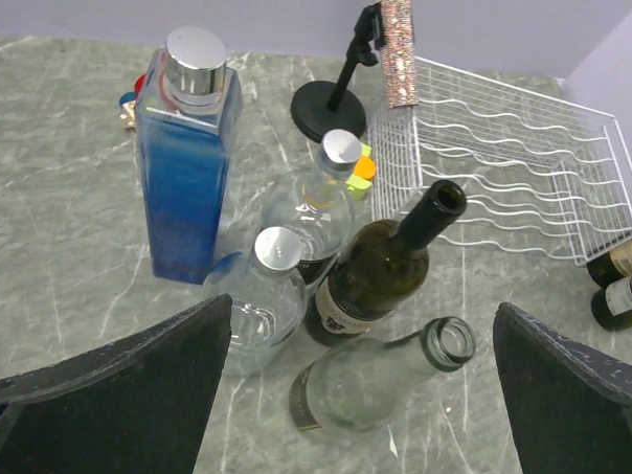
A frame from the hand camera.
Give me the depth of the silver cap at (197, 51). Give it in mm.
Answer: Close to 260mm.
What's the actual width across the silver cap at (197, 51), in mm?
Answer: 32mm, roughly.
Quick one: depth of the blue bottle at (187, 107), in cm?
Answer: 27.6cm, roughly.
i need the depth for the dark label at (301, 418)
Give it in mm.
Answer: The depth is 429mm.
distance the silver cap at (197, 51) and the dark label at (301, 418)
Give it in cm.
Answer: Approximately 32.3cm.
